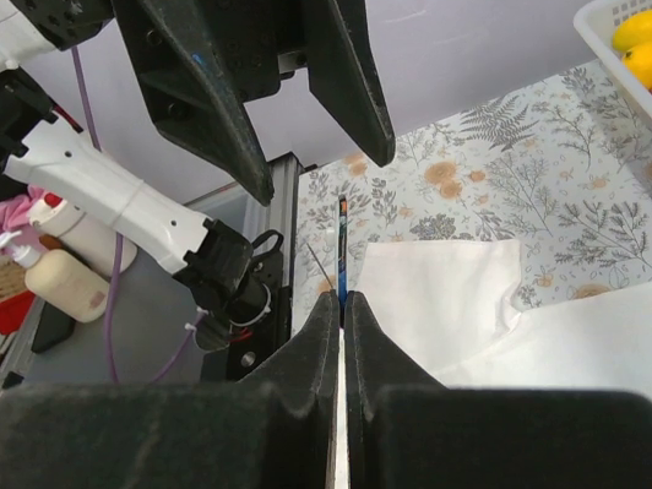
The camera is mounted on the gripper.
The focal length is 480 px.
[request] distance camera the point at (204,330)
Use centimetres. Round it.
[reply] It's 67 centimetres away.
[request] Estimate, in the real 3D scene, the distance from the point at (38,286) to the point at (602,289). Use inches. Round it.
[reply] My estimate is 30 inches.
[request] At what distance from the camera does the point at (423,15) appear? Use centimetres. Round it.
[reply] Its depth is about 68 centimetres.
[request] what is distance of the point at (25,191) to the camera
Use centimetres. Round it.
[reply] Estimated at 91 centimetres.
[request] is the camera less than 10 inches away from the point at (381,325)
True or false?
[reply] False.
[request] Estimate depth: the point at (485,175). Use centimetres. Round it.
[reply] Approximately 62 centimetres.
